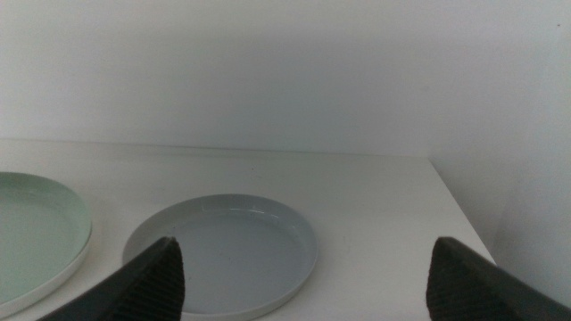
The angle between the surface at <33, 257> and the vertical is 89°.
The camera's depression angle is 24°.
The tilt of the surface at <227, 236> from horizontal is 0°.
